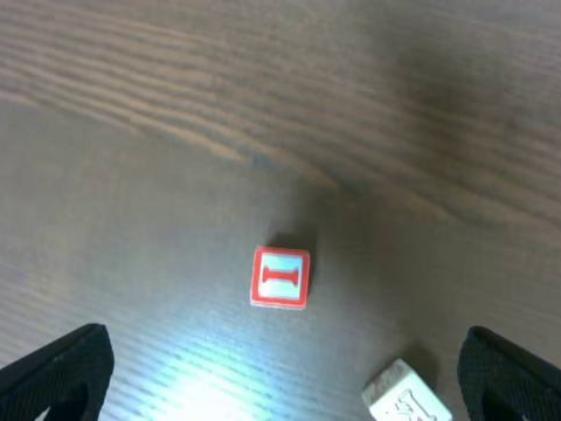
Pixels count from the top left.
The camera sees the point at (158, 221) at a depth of 24 cm.
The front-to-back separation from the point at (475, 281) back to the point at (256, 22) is 4 cm.
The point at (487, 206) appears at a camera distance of 23 cm.
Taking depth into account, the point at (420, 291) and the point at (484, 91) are 14 cm apart.
